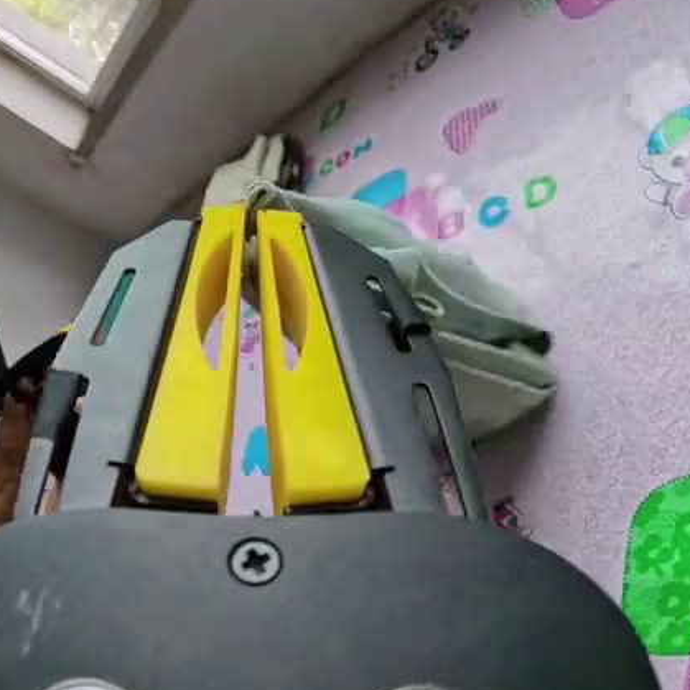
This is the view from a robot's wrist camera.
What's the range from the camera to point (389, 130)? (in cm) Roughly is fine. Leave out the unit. 85
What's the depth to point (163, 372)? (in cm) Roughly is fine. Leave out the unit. 7
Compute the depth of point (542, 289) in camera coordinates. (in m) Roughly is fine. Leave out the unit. 0.51
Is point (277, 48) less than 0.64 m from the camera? no
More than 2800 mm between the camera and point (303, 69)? no
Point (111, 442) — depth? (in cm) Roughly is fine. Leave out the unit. 6
